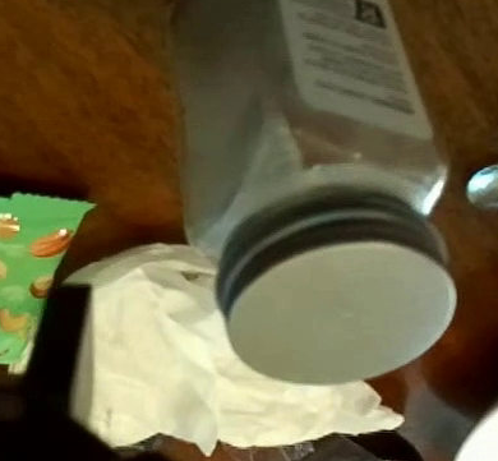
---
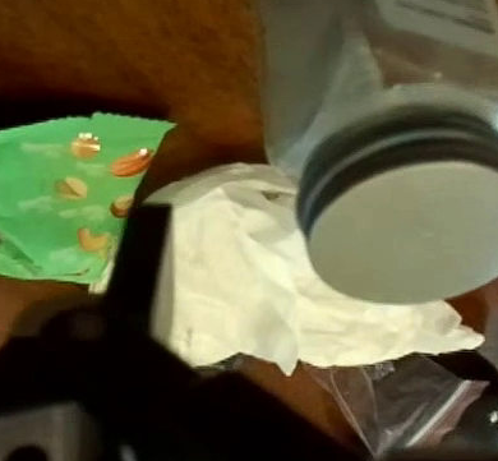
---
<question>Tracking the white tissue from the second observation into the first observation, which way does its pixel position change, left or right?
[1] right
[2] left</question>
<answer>[2]</answer>
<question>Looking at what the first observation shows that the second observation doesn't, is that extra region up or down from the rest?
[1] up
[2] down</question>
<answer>[1]</answer>
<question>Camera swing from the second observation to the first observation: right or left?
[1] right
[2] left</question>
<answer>[1]</answer>
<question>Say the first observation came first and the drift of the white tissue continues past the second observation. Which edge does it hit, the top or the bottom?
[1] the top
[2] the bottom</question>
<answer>[1]</answer>
